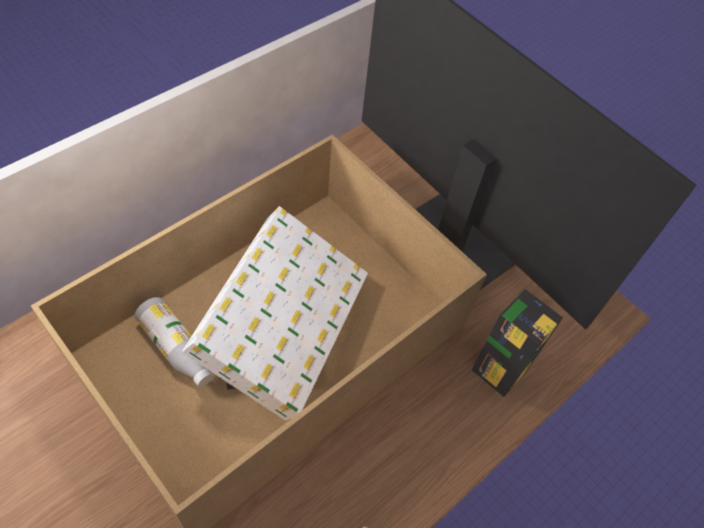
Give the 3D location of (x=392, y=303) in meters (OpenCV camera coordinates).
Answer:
(0.075, 0.074, 1.272)

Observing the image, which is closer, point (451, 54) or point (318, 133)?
point (451, 54)

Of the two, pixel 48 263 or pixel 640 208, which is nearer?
pixel 640 208

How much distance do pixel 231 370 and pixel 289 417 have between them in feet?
0.42

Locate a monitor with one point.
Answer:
[514,156]

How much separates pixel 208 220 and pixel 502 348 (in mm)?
545

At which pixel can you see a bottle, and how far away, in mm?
(170, 338), 1137 mm

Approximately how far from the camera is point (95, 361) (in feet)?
3.82

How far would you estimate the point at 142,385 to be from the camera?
114.4 centimetres

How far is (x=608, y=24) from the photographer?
318.5 centimetres

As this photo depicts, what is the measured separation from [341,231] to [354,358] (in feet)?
0.93

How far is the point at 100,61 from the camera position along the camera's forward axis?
2.79 metres

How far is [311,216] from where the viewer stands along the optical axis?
1.37 metres

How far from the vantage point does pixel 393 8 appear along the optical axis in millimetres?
1137

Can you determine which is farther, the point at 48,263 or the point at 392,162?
the point at 392,162

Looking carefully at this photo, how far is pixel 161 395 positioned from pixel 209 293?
21.2cm

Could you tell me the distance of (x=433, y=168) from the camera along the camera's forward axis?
50.43 inches

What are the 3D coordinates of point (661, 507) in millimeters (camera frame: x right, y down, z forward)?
(885, 696, 1930)

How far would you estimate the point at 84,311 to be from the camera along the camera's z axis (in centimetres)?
111.2
